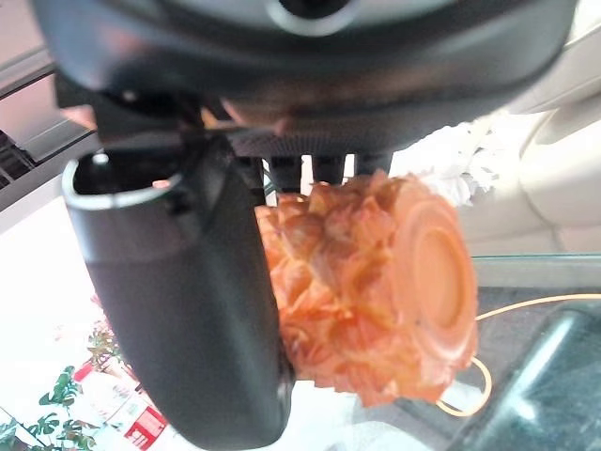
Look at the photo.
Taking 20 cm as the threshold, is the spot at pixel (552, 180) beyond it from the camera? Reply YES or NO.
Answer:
YES
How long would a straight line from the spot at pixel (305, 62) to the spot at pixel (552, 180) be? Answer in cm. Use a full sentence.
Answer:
The segment joining the spot at pixel (305, 62) and the spot at pixel (552, 180) has a length of 54.4 cm.
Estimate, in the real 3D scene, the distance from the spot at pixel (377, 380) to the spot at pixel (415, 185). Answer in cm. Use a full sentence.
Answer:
Measured point to point, the spot at pixel (377, 380) and the spot at pixel (415, 185) are 5.7 cm apart.
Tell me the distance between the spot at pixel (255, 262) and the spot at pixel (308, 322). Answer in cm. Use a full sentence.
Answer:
In the real scene, the spot at pixel (255, 262) and the spot at pixel (308, 322) are separated by 2.6 cm, point to point.
